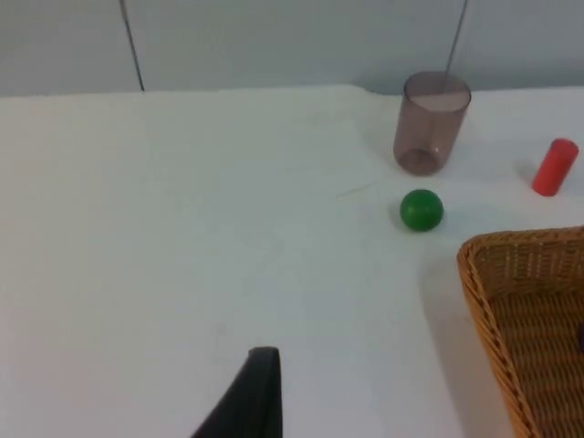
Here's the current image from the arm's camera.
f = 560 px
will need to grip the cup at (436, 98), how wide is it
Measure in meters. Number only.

0.067

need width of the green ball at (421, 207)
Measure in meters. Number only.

0.044

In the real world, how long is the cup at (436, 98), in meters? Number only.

0.117

